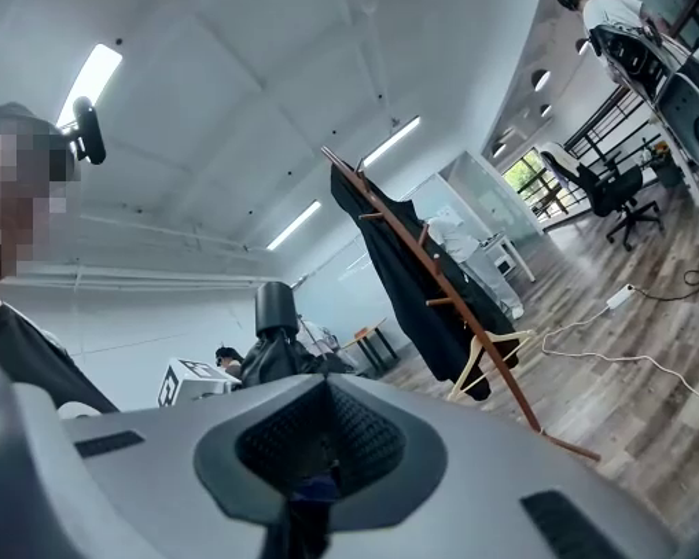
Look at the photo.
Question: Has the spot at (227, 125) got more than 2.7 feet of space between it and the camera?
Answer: Yep.

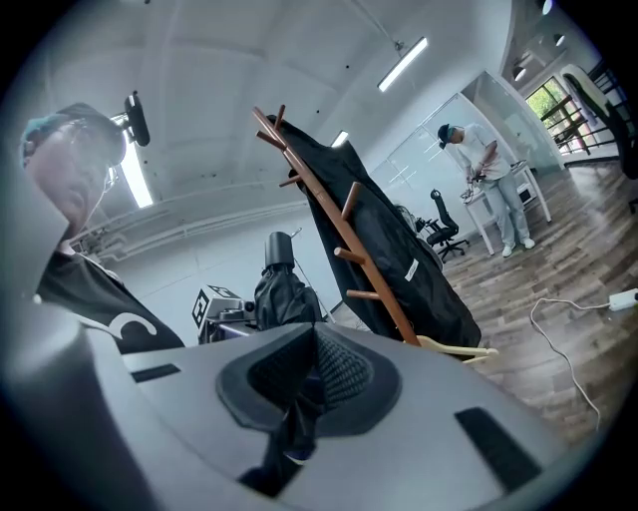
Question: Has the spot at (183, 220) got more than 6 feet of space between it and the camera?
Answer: Yep.

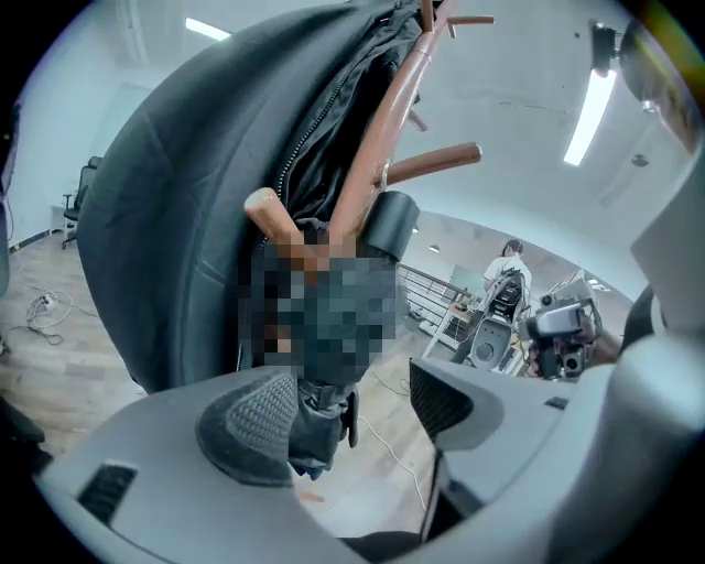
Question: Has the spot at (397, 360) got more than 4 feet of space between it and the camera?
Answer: Yep.

